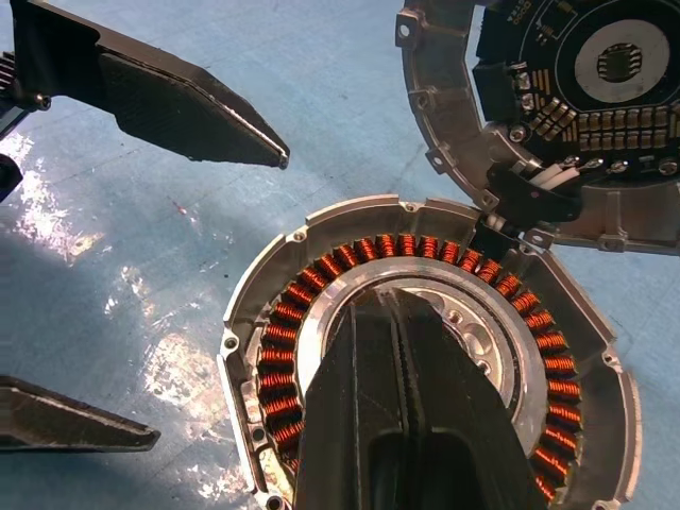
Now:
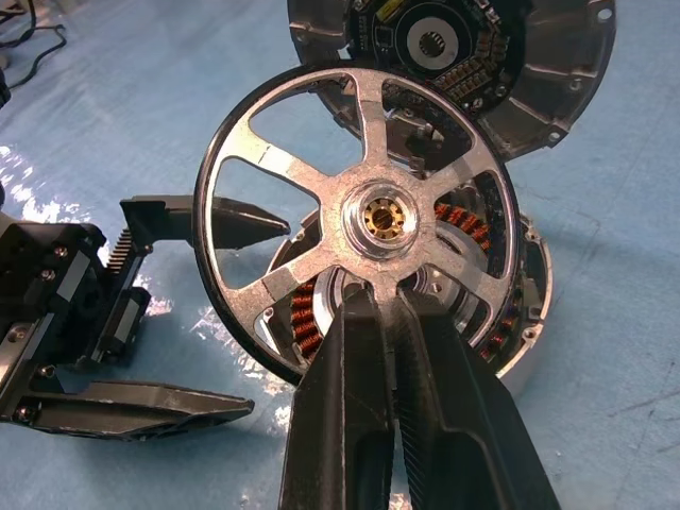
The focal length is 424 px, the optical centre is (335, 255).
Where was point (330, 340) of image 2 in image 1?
on the gripper
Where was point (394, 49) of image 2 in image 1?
[557, 44]
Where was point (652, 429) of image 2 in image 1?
out of view
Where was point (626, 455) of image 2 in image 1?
out of view
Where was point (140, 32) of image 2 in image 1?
out of view
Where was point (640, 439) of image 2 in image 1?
out of view
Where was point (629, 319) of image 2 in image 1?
[644, 469]
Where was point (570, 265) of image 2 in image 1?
hidden
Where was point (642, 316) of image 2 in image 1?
[658, 469]
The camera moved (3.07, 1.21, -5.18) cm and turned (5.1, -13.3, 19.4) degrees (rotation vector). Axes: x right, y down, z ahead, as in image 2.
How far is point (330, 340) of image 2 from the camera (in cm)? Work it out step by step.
Match in image 1: it moves with the camera, so can't triangulate
Depth ≈ 7.4 cm
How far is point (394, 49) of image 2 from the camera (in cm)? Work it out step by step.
Match in image 1: (557, 44)
Lens distortion: small
Without the rotation = (557, 44) rotated by (-5.1, 13.3, -19.4) degrees = (593, -20)
Parallax in x = 593 − 394 = 199 px
Pixels from centre = 593 − 335 = 258 px
Depth = (focal length × move right − pixels from centre × move ahead) ÷ parallax = (424 × 3.07 − 258 × (-5.18)) ÷ 199 = (1301.68 − (-1336.44)) ÷ 199 = 2638.12 ÷ 199 = 13.3 cm
